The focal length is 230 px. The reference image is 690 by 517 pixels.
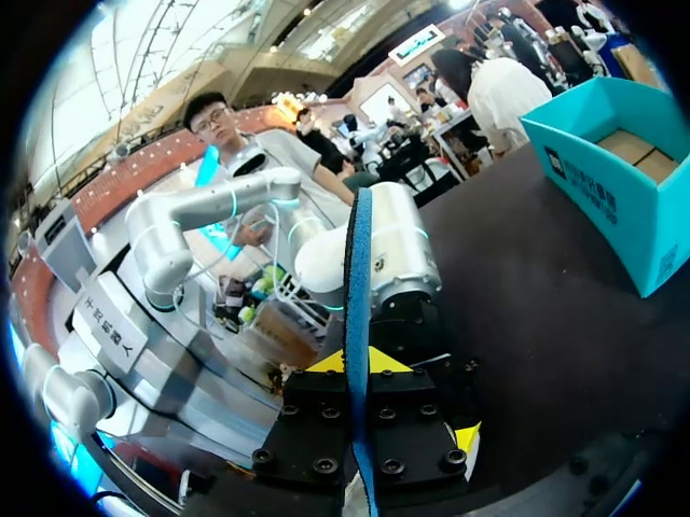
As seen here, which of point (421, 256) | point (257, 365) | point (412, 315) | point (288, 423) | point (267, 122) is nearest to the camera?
point (288, 423)

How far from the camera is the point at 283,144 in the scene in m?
0.817

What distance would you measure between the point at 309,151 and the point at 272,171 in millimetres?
418

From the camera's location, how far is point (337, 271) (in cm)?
33.2

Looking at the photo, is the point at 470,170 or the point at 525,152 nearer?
the point at 525,152

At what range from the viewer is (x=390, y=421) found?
6.4 centimetres

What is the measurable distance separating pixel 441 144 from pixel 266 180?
2.108 meters

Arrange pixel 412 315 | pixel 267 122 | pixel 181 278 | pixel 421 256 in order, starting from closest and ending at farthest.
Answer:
1. pixel 412 315
2. pixel 421 256
3. pixel 181 278
4. pixel 267 122

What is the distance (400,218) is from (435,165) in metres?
0.998

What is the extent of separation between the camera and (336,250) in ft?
1.118

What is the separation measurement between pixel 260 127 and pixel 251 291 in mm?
3396

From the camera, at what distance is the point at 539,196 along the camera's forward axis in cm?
33.2

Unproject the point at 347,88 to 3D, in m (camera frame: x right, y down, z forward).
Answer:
(-0.370, -5.248, 5.260)

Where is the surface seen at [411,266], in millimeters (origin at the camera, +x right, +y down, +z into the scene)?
(58, 2, 254)

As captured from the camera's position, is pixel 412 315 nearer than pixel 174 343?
Yes

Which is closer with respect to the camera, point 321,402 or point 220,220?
point 321,402

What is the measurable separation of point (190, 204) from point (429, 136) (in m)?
2.337

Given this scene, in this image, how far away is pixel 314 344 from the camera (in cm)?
217.5

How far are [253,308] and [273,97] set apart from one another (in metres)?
5.629

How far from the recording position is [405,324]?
21.1 centimetres

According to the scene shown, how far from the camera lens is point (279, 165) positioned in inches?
30.39

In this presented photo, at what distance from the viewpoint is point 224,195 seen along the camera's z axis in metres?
0.434

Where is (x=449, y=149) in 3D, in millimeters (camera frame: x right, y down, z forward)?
(942, -1230, 2052)
